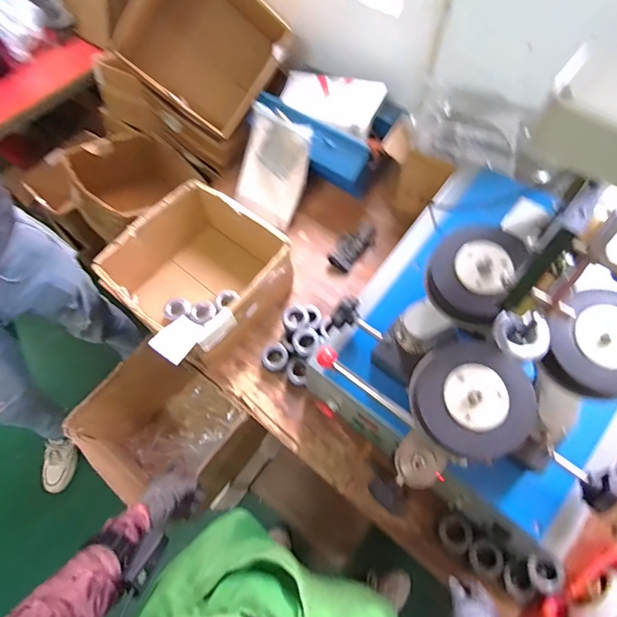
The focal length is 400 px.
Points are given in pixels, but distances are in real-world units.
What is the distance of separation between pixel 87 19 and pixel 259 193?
3.494 feet

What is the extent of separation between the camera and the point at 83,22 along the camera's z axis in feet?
4.762

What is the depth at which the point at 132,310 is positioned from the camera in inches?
32.27

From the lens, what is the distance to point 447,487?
28.10 inches

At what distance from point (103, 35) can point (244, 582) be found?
73.19 inches

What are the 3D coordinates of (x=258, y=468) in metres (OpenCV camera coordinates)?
(-0.174, 0.558, 1.392)

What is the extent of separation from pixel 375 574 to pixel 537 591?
0.638 metres

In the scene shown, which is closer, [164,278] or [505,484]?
[505,484]

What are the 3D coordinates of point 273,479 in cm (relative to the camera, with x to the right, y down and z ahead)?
(-12.0, 58.8, 137.3)

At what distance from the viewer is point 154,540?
52.2 centimetres

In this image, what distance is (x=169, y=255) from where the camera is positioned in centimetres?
102.3

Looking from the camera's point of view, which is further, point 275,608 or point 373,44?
point 373,44

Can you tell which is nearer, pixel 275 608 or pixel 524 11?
pixel 275 608

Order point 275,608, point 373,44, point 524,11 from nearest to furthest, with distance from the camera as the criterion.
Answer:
point 275,608
point 524,11
point 373,44

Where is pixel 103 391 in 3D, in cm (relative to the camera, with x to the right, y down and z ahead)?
(-47.7, 19.2, 92.6)

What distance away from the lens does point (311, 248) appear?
1095 millimetres

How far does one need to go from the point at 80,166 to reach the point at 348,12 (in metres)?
0.897

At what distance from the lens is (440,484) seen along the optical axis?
0.724 m

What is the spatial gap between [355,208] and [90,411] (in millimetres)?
859

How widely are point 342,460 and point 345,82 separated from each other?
91.6 cm

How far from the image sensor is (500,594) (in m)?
0.728

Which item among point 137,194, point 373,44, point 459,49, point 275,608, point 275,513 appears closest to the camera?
point 275,608

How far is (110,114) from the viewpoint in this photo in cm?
143.6
